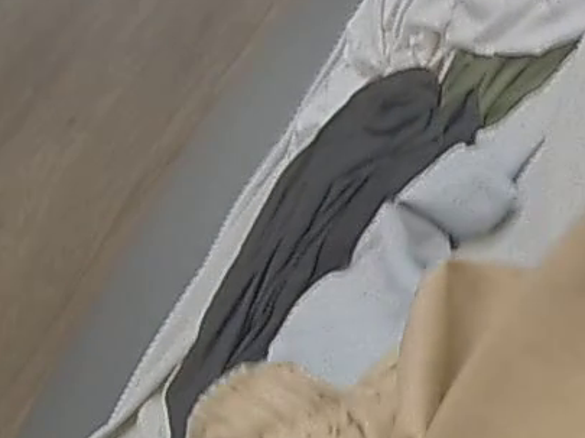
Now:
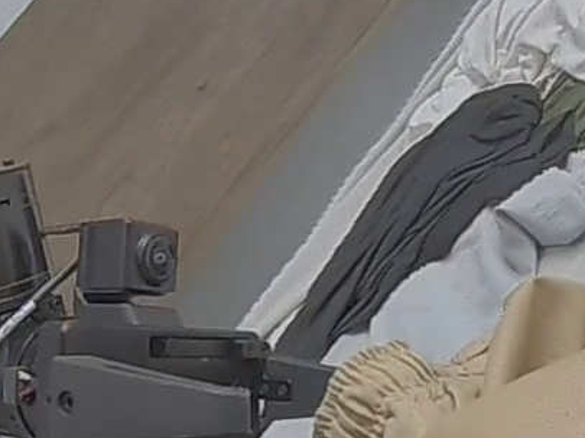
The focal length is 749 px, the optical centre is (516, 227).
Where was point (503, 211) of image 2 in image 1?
[406, 202]
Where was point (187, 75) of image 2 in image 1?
[54, 108]
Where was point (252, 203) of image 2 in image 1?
[137, 241]
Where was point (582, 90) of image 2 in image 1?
[484, 64]
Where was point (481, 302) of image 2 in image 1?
[392, 310]
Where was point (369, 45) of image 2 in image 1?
[250, 61]
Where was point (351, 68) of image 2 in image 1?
[233, 87]
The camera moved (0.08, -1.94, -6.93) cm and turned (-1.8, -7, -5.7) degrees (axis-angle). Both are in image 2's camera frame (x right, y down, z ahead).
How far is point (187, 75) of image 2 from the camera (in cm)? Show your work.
Match in image 1: (54, 108)
Lens distortion: too large to triangulate
Depth by eye ~ 94.7 cm
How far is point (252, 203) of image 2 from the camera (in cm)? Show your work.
Match in image 1: (137, 241)
Lens distortion: too large to triangulate
Depth by eye ~ 100.9 cm
